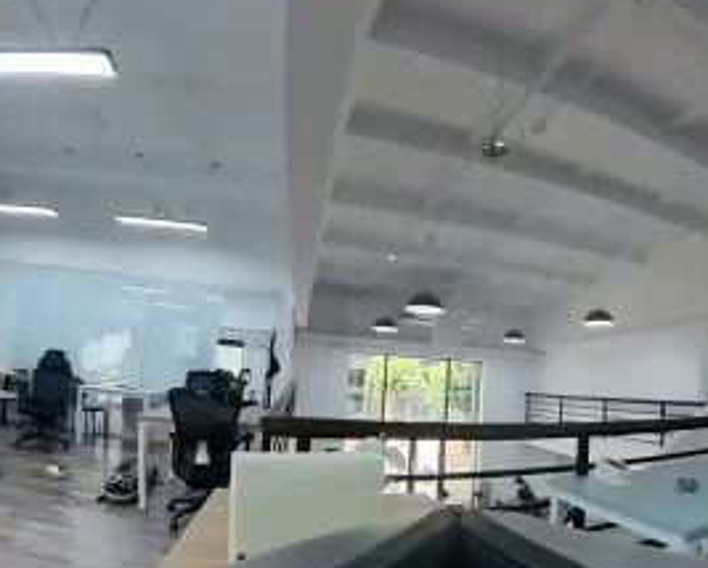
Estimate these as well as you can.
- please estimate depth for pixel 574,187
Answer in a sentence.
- From where the picture was taken, pixel 574,187 is about 13.8 feet away.
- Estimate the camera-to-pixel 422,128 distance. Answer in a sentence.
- From the lens, pixel 422,128 is about 13.1 feet away.
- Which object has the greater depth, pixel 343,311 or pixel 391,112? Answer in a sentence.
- For pixel 343,311 versus pixel 391,112, the deeper object is pixel 343,311.
